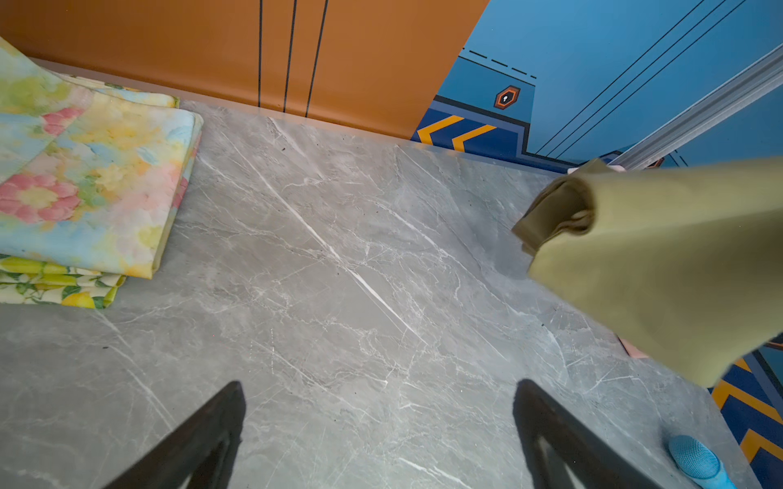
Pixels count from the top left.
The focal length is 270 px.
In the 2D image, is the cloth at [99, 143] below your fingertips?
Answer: No.
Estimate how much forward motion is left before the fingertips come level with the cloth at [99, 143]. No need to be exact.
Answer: The cloth at [99, 143] is 8 inches ahead.
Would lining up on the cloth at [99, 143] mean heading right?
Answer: no
